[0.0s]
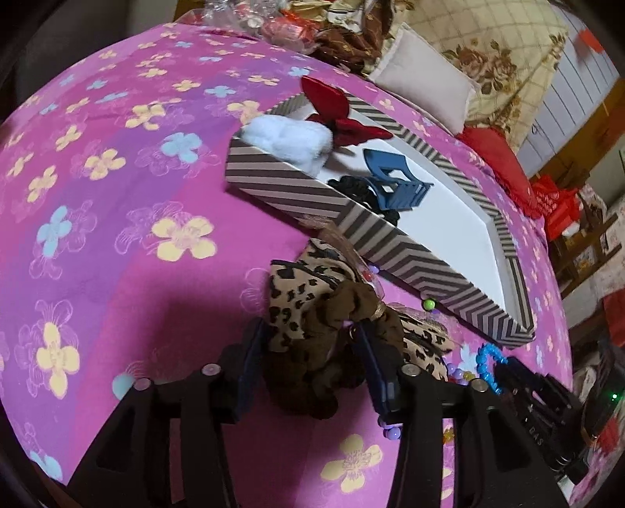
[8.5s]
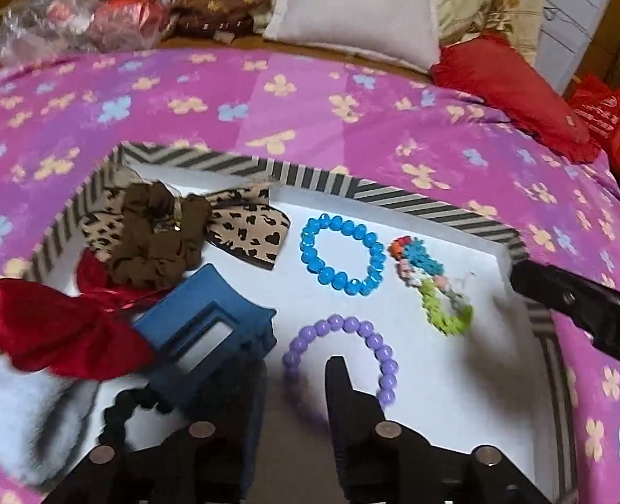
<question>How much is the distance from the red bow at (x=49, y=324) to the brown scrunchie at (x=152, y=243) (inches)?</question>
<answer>The Euclidean distance from the red bow at (x=49, y=324) to the brown scrunchie at (x=152, y=243) measures 3.0 in.</answer>
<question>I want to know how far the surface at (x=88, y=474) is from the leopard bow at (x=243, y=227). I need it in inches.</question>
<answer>The straight-line distance between the surface at (x=88, y=474) and the leopard bow at (x=243, y=227) is 6.7 in.</answer>
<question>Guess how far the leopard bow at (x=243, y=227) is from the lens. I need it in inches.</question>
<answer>The camera sees the leopard bow at (x=243, y=227) at a depth of 8.1 in.</answer>
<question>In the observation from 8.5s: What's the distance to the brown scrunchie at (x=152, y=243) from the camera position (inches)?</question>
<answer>The distance between the lens and the brown scrunchie at (x=152, y=243) is 6.5 in.</answer>
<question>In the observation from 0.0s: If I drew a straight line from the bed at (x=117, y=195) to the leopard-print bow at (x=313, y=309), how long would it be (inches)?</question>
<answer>A straight line from the bed at (x=117, y=195) to the leopard-print bow at (x=313, y=309) would be 6.1 in long.</answer>
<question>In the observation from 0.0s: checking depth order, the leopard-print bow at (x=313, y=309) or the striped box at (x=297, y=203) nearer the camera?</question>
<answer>When the leopard-print bow at (x=313, y=309) and the striped box at (x=297, y=203) are compared by distance to the camera, the closer is the leopard-print bow.</answer>
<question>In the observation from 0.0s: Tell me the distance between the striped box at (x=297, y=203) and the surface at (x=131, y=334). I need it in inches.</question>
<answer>The straight-line distance between the striped box at (x=297, y=203) and the surface at (x=131, y=334) is 4.8 in.</answer>
